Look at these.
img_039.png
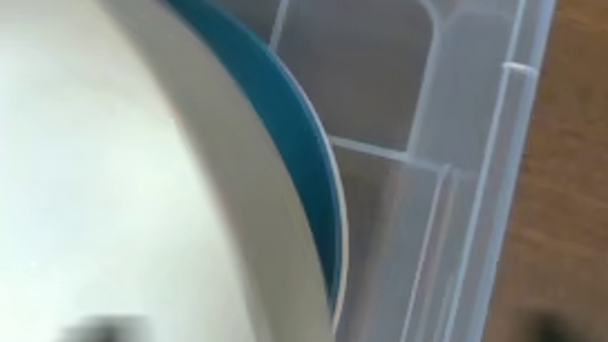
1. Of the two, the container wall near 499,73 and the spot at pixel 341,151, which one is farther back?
It would be the spot at pixel 341,151.
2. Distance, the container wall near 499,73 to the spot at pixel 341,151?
roughly 13.5 centimetres
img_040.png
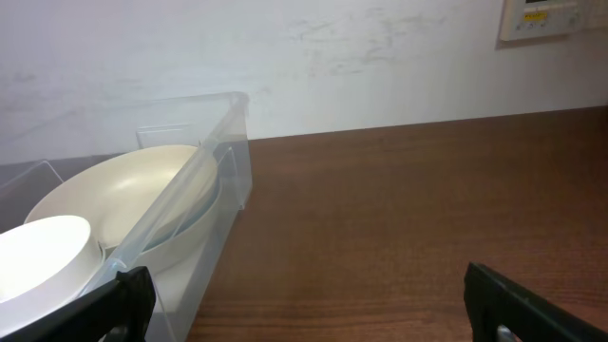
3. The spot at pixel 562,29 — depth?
The depth is 50.2 centimetres.
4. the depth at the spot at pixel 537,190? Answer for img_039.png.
31.6 centimetres from the camera.
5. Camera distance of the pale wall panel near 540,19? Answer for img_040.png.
Maybe 49.4 centimetres.
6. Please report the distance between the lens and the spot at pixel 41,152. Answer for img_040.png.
It's 39.0 centimetres away.
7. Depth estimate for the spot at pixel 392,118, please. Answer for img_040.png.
Around 60.0 centimetres.
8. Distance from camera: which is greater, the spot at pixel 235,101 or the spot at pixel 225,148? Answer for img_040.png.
The farther one is the spot at pixel 235,101.
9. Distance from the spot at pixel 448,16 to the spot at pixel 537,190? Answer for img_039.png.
roughly 8.5 centimetres
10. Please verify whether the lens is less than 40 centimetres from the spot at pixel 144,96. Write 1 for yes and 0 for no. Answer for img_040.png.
0
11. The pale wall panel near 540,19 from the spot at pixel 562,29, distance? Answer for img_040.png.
Just about 4.6 centimetres.
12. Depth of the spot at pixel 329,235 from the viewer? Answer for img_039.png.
25.8 centimetres from the camera.
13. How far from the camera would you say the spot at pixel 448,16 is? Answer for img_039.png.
That's 31.6 centimetres.
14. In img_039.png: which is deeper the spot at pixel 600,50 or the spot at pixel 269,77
The spot at pixel 600,50.
